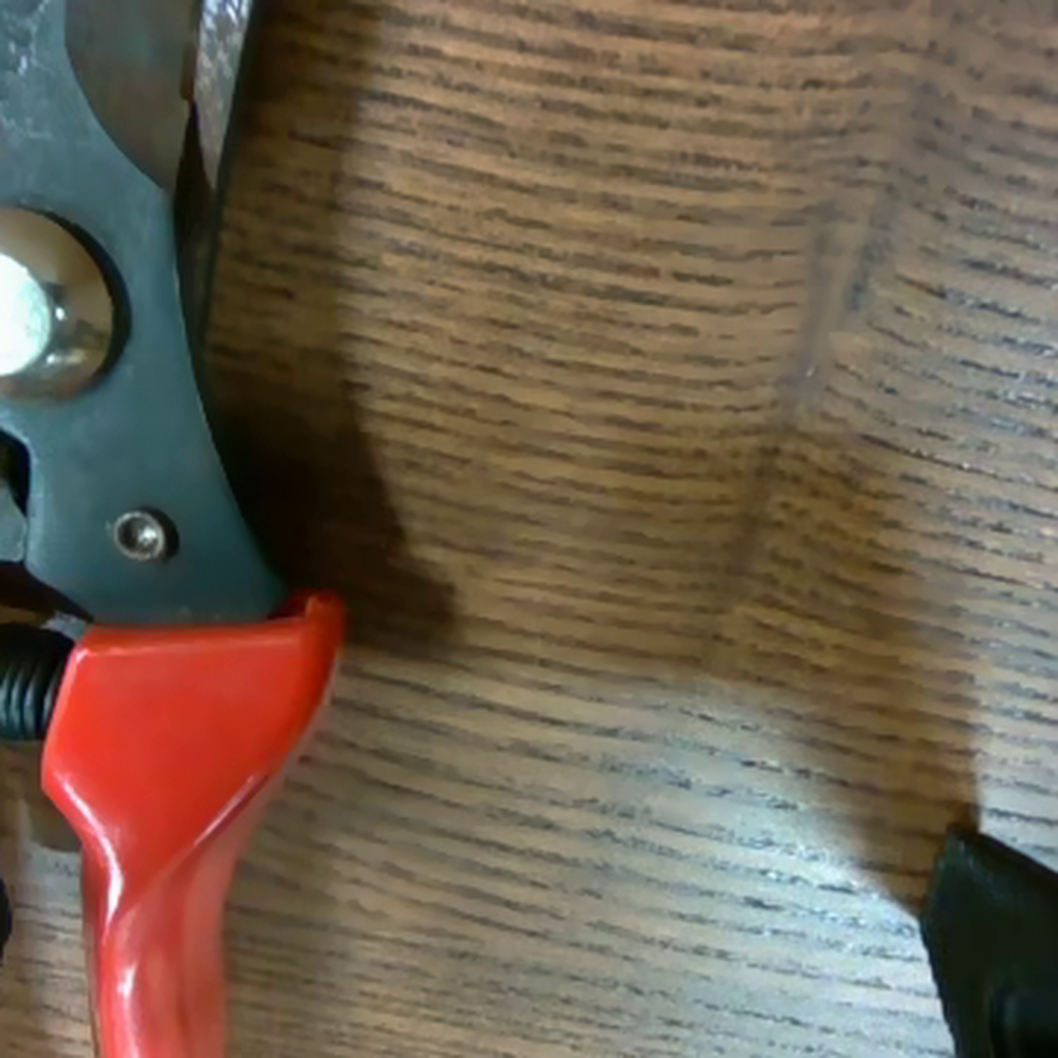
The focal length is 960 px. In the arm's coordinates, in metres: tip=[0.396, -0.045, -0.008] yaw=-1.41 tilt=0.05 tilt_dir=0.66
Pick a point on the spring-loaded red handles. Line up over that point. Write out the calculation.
Spring-loaded red handles: at (124, 736)
Going straight down, the gripper lands at: (467, 837)
Offset right in the image ≈ -0.028 m
Offset up in the image ≈ 0.023 m
Image right, in the arm's axes = (cos(yaw), sin(yaw)) = (cos(-1.41), sin(-1.41)) = (0.160, -0.987)
Image up, in the arm's axes = (-sin(yaw), cos(yaw)) = (0.987, 0.160)
Move = offset right * image right + offset up * image up = -0.028 * (0.160, -0.987) + 0.023 * (0.987, 0.160) = (0.018, 0.031) m
Target = tip + move = (0.396, -0.045) + (0.018, 0.031) = (0.414, -0.014) m
Distance to move = sqrt(0.018^2 + 0.031^2) = 0.036 m
Lined up before moving (within 0.02 m)? 0.036 >= 0.02, so no
